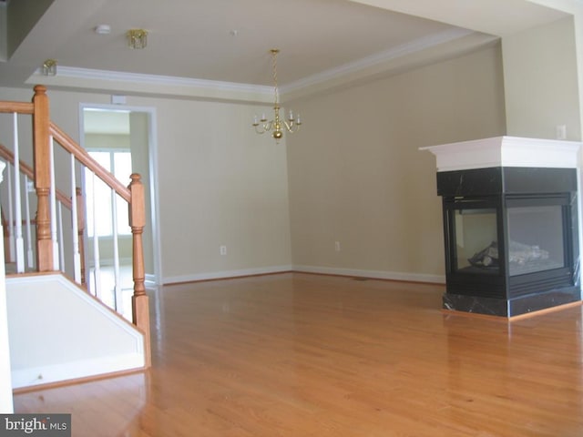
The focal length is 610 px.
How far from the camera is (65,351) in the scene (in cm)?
331

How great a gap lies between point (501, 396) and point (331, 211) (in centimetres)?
532

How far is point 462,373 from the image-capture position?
3.10 m

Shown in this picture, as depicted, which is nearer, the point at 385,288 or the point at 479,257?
the point at 479,257

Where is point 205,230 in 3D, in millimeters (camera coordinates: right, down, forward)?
(-1139, 163, 8031)

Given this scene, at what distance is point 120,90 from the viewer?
23.2 ft

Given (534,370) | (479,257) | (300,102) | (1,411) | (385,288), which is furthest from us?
(300,102)

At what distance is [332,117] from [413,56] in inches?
66.9

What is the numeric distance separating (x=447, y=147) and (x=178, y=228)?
417 centimetres

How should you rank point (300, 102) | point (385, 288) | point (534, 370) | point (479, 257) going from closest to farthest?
1. point (534, 370)
2. point (479, 257)
3. point (385, 288)
4. point (300, 102)

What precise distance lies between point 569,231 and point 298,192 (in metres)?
4.22

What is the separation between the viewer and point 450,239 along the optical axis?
4.83 metres

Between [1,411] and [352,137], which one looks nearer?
[1,411]

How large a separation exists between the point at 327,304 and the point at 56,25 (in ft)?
10.6

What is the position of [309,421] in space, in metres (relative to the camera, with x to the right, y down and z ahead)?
(0.07, 0.84, 2.49)

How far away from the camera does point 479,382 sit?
2.93 m

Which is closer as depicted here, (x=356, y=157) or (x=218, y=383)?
(x=218, y=383)

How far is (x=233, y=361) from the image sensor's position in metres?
3.58

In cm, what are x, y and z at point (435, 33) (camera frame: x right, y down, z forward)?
(140, -180, 589)

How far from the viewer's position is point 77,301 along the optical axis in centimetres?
331

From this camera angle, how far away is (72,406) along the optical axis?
9.36 ft

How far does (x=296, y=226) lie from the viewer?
8578 millimetres

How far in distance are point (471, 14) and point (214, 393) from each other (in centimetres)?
353
